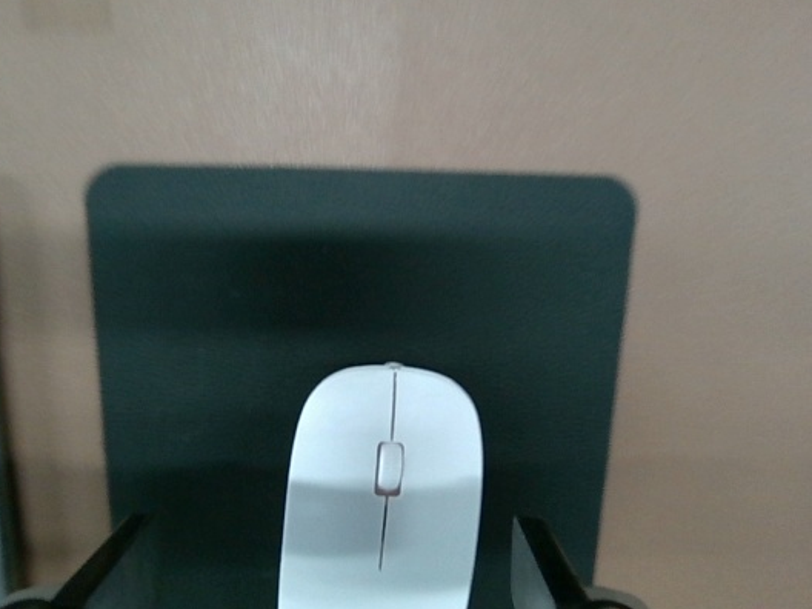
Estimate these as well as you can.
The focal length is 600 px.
The distance separating the mouse seen at (382,511) from the fingertips is 2 centimetres.
